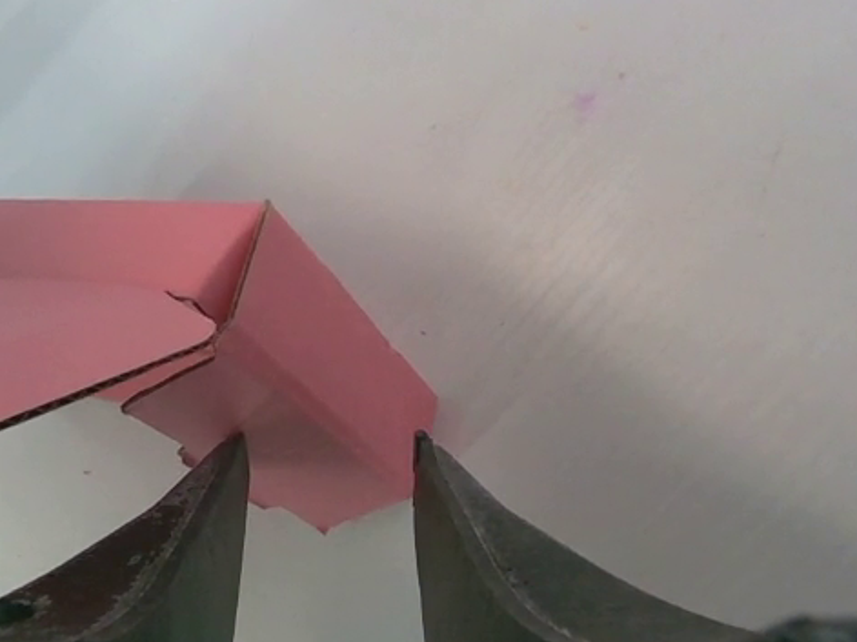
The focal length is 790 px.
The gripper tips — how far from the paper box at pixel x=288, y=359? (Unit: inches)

That's about 1.0 inches.

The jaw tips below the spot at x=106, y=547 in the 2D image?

No.

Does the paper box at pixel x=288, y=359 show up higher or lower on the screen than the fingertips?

In the photo, the paper box at pixel x=288, y=359 appears higher than the fingertips.

